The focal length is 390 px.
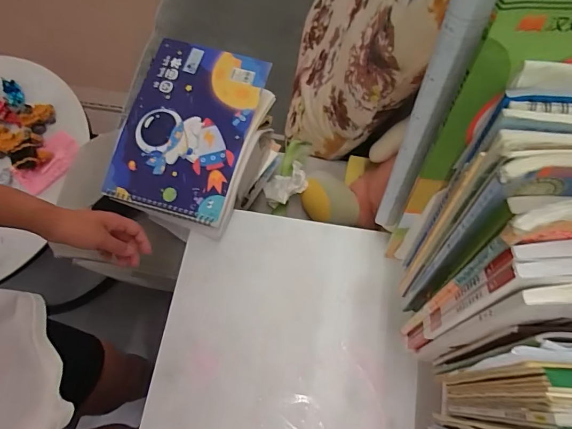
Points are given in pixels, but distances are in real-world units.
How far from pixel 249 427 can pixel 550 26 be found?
52.6 cm

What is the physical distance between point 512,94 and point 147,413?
539 mm

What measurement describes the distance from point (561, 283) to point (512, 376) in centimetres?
10.0

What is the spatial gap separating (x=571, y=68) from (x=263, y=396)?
493 millimetres

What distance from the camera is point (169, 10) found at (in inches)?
46.80

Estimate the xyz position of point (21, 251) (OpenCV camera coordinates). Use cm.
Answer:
(-60.6, 8.4, 89.9)

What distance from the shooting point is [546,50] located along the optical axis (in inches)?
7.66

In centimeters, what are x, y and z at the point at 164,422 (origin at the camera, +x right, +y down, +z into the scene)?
(-15.8, 27.2, 51.0)

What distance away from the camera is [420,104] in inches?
11.06

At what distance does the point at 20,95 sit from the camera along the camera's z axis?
3.285ft

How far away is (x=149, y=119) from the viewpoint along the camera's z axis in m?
0.601

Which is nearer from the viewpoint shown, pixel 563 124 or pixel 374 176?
pixel 563 124

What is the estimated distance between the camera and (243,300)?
0.572 m

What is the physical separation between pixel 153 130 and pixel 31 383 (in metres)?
0.366

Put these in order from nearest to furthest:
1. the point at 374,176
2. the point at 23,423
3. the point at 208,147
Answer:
the point at 23,423 < the point at 208,147 < the point at 374,176

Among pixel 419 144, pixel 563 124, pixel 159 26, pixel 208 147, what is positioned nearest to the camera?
pixel 563 124

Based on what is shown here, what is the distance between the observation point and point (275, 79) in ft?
3.405

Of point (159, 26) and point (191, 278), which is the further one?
point (159, 26)

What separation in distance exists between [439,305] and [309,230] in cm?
32.5

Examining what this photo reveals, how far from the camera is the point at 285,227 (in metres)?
0.604

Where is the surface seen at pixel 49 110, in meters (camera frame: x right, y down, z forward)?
(-0.593, -0.262, 0.986)

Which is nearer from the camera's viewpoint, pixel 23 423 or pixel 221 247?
pixel 23 423

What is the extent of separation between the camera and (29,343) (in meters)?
0.449
